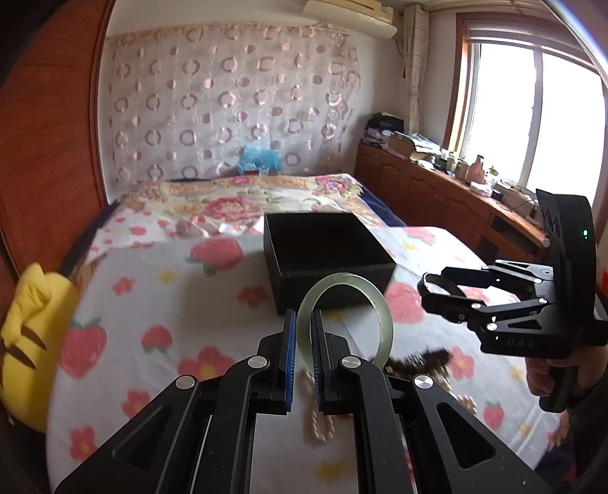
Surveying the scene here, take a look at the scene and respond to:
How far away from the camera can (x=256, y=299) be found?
0.254 m

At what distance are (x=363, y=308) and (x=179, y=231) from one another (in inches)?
32.30

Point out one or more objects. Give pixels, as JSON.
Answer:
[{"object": "green bangle", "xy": [380, 315]}]

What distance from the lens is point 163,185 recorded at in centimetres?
113.5

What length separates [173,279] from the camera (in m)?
0.259

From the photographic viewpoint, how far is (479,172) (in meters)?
1.192

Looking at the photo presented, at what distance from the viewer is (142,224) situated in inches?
31.15

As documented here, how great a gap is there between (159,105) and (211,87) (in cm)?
46.0

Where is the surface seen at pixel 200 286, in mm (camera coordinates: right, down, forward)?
(-122, 33, 257)

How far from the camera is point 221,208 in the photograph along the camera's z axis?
1049mm

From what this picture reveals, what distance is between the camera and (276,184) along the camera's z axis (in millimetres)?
1316

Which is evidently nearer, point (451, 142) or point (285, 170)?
point (451, 142)

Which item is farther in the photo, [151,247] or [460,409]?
[151,247]

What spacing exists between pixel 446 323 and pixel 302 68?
7.043 ft

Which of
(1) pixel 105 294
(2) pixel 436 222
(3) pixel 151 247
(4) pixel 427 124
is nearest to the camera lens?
(1) pixel 105 294

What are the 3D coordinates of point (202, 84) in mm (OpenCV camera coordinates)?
(-818, -1404, 1371)

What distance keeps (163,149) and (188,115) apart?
36.2 centimetres

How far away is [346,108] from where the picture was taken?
6.027ft
